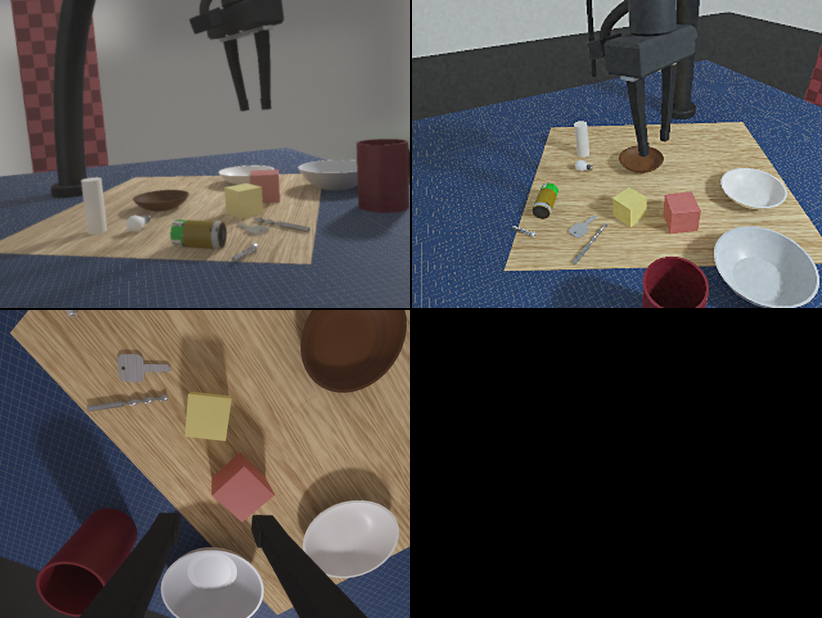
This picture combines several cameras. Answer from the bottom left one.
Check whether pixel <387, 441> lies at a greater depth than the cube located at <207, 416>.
Yes.
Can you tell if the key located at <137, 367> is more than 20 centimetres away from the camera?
Yes.
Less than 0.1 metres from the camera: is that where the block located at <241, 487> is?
No.
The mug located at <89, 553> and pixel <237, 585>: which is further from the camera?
Pixel <237, 585>.
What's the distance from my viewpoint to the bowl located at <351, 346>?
23.7 centimetres.
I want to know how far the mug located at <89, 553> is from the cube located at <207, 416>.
17.7 centimetres.
